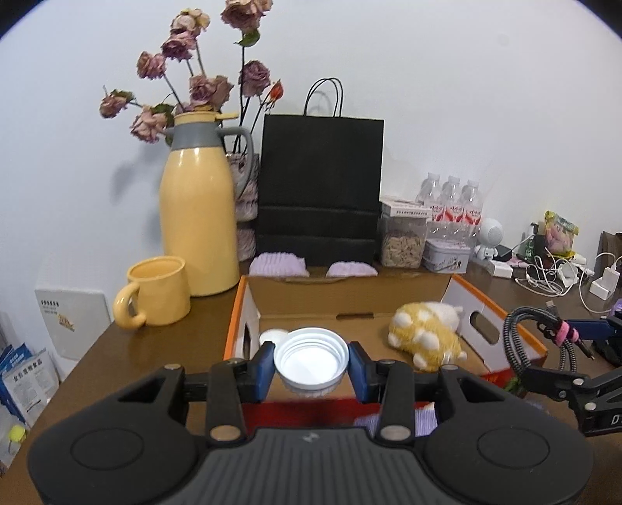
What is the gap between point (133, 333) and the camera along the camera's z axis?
1.184 feet

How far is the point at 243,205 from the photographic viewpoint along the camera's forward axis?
1.912 ft

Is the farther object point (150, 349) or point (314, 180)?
point (314, 180)

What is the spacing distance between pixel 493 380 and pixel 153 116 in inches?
24.75

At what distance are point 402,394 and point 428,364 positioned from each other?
252 mm

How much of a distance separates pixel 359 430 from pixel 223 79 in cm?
55.4

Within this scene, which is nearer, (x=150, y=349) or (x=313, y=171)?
(x=150, y=349)

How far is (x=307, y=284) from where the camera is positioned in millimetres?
406

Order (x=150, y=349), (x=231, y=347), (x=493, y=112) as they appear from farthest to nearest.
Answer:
(x=493, y=112) → (x=150, y=349) → (x=231, y=347)

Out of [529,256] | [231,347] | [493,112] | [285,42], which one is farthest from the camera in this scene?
[529,256]

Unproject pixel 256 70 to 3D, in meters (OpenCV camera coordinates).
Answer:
(-0.100, -0.380, 0.416)

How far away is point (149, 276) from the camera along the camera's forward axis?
1.359ft

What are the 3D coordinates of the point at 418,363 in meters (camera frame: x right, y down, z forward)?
(0.125, 0.098, 0.313)

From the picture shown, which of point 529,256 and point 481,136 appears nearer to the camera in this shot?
point 481,136

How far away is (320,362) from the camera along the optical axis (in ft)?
0.443

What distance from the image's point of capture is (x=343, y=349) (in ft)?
0.449

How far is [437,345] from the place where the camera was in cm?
29.2

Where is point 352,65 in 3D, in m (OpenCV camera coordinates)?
(0.099, -0.525, 0.558)

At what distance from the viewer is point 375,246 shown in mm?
621

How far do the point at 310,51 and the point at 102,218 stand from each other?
0.736 metres

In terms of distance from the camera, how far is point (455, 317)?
1.198 feet

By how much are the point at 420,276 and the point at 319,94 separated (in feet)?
1.621

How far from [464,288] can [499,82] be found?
67.6cm
